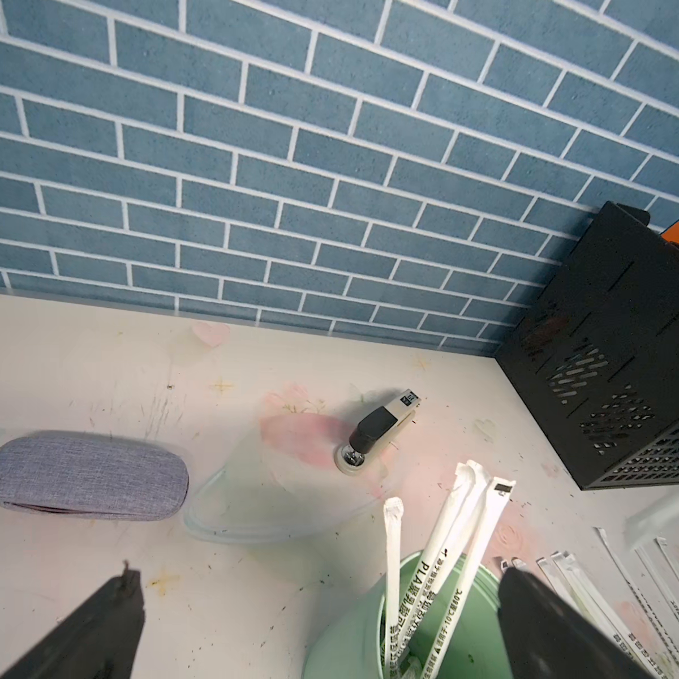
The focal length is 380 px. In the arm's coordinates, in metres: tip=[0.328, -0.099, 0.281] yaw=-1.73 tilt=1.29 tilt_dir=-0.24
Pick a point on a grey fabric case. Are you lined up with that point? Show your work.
Grey fabric case: pixel (54, 472)
Going straight down, the gripper lands: below the image
Gap right in the image ≈ -0.161 m
Gap up in the image ≈ 0.139 m
Image right, in the arm's axes = (cos(yaw), sin(yaw)) = (cos(-1.73), sin(-1.73)) = (-0.159, -0.987)
Image up, in the arm's axes = (-sin(yaw), cos(yaw)) = (0.987, -0.159)
Move = gap right × image right + gap up × image up = -0.161 × (-0.159, -0.987) + 0.139 × (0.987, -0.159) = (0.163, 0.137) m
Goal = tip + move = (0.328, -0.099) + (0.163, 0.137) = (0.491, 0.038) m
Length of the move = √(0.163² + 0.137²) = 0.213 m
Lined up (within 0.02 m)? 0.213 ≥ 0.02, so no
